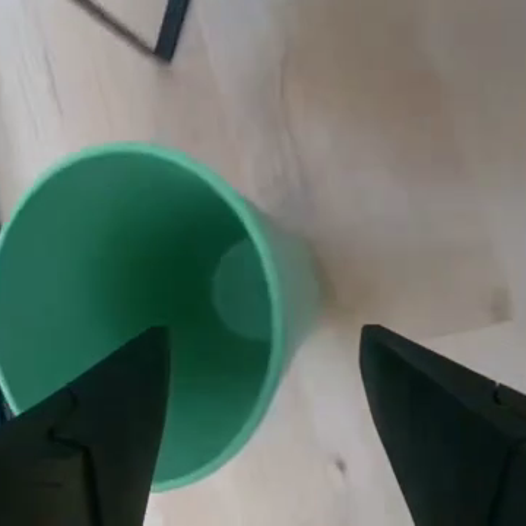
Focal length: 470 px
### What two moves in the plane normal to the approach direction would put the TCP in line with the green cup?
4.1 centimetres to the left and 0.4 centimetres up to line up with the green cup.

### What is the depth gap between the gripper fingertips and the green cup, along the approach direction only?
It's 6.6 centimetres.

